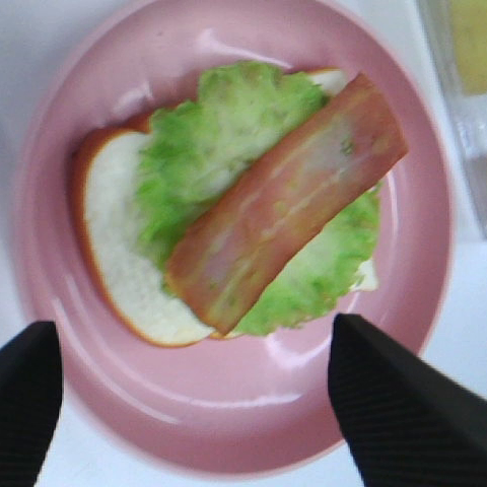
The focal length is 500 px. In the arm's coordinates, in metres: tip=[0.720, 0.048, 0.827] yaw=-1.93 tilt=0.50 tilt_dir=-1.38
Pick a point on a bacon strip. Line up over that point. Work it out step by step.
Bacon strip: pixel (232, 251)
Spot straight below the gripper: (102, 283)
Gap right in the picture ≈ 0.050 m
Gap up in the picture ≈ 0.011 m
Picture right, in the arm's axes = (cos(yaw), sin(yaw)) = (cos(-1.93), sin(-1.93)) = (-0.352, -0.936)
Picture up, in the arm's axes = (-sin(yaw), cos(yaw)) = (0.936, -0.352)
Move = gap right · picture right + gap up · picture up = 0.050 · (-0.352, -0.936) + 0.011 · (0.936, -0.352) = (-0.007, -0.051) m
New position = tip + move = (0.720, 0.048) + (-0.007, -0.051) = (0.713, -0.003) m
Distance to move = √((-0.007)² + (-0.051)²) = 0.051 m
Already lined up (within 0.02 m)? 0.051 ≥ 0.02, so no
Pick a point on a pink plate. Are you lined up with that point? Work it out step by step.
Pink plate: pixel (232, 406)
Spot straight below the gripper: (102, 283)
Gap right in the picture ≈ 0.067 m
Gap up in the picture ≈ -0.068 m
Picture right, in the arm's axes = (cos(yaw), sin(yaw)) = (cos(-1.93), sin(-1.93)) = (-0.352, -0.936)
Picture up, in the arm's axes = (-sin(yaw), cos(yaw)) = (0.936, -0.352)
Move = gap right · picture right + gap up · picture up = 0.067 · (-0.352, -0.936) + (-0.068) · (0.936, -0.352) = (-0.087, -0.039) m
New position = tip + move = (0.720, 0.048) + (-0.087, -0.039) = (0.633, 0.009) m
Distance to move = √((-0.087)² + (-0.039)²) = 0.095 m
Lined up (within 0.02 m)? 0.095 ≥ 0.02, so no
